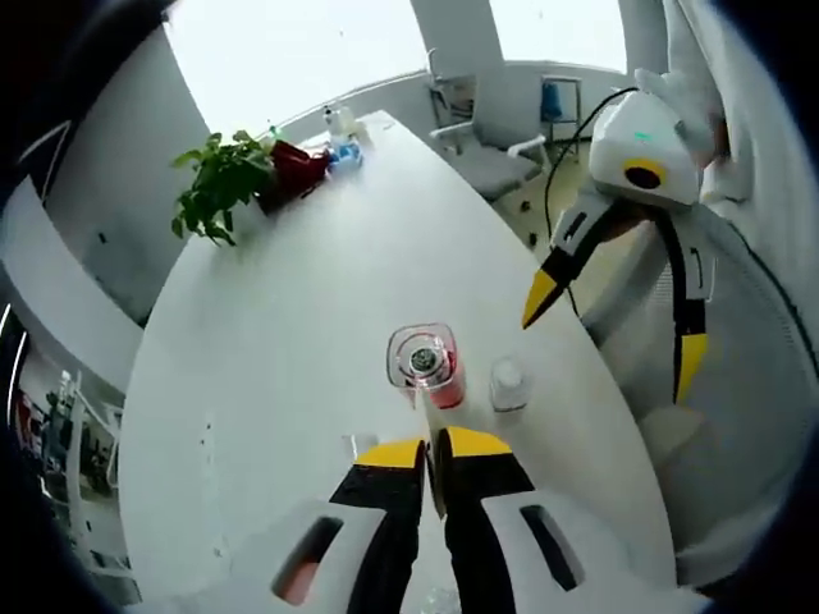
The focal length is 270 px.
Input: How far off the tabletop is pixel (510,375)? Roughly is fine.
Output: ~5 in
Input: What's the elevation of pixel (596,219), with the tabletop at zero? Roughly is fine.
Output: ~7 in
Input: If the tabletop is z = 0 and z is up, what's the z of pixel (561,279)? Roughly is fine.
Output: ~5 in
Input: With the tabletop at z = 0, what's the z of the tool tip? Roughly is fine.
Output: ~7 in
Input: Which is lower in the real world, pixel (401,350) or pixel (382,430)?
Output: pixel (382,430)
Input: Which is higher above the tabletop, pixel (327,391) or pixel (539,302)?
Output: pixel (539,302)
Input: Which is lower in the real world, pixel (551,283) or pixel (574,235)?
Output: pixel (551,283)
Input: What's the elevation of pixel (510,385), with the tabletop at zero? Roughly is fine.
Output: ~5 in
